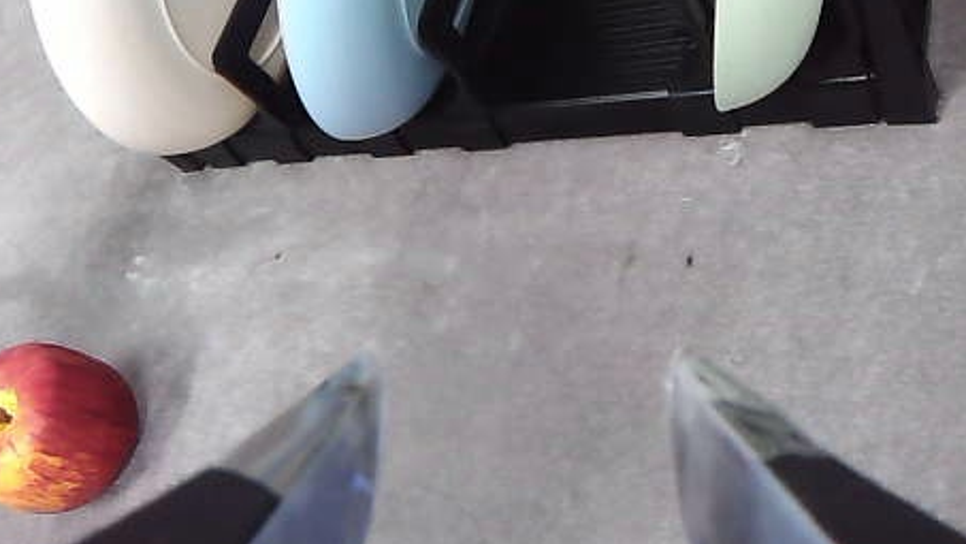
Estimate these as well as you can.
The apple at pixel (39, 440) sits 34.7 centimetres from the gripper's fingertips.
